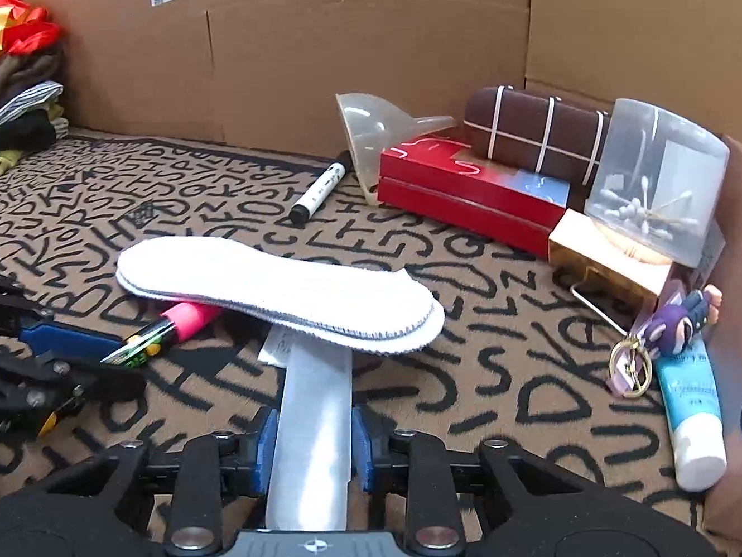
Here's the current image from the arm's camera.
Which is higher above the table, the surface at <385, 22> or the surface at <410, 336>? surface at <385, 22>
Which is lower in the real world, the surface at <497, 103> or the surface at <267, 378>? surface at <267, 378>
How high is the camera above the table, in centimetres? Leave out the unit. 15.0
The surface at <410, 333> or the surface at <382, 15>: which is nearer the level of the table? surface at <410, 333>
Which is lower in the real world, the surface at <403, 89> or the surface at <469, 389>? surface at <469, 389>
